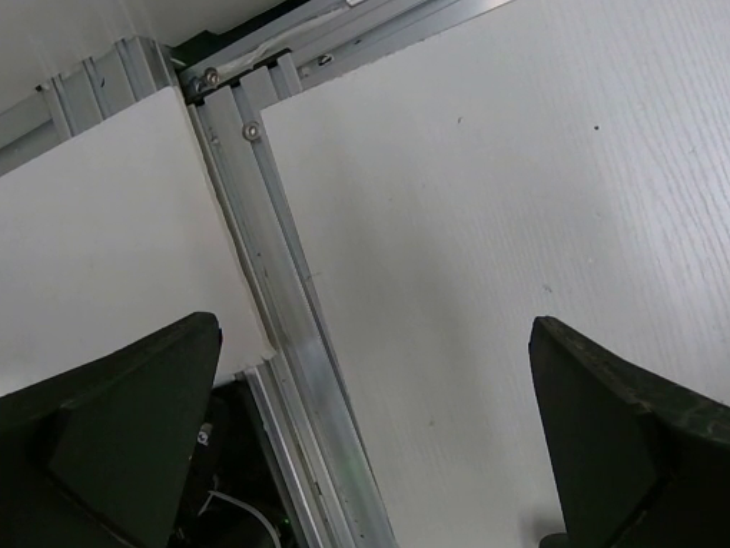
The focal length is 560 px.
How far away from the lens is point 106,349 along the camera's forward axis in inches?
15.78

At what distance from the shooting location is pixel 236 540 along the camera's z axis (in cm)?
33.2

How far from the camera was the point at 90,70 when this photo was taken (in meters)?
0.38

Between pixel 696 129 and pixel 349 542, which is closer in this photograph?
pixel 696 129

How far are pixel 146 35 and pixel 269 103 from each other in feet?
0.32

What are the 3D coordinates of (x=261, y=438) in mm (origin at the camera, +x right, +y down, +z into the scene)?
(-67, 107, 372)

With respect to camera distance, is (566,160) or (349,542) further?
(349,542)

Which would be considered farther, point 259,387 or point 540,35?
point 259,387

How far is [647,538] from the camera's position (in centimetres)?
8.0

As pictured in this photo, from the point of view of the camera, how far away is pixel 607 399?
9.4cm

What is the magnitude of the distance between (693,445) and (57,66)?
427mm

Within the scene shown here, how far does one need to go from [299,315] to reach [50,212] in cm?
19.7

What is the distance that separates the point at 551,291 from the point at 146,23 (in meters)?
0.30

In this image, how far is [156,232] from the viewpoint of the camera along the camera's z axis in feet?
1.23

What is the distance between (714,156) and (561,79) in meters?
0.09

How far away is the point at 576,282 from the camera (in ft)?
0.98

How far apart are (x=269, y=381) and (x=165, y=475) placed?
0.831 ft

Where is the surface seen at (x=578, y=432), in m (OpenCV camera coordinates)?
(0.042, 0.031, 0.108)

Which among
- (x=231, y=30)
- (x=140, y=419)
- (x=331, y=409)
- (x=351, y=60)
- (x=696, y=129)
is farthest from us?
(x=231, y=30)

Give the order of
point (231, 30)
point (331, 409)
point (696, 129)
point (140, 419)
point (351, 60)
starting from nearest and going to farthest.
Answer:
point (140, 419), point (696, 129), point (351, 60), point (331, 409), point (231, 30)

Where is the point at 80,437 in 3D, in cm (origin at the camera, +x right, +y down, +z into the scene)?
(-4.3, 2.5, 8.7)

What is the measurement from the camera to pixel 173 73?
0.39 m

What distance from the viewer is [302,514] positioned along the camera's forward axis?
0.37m
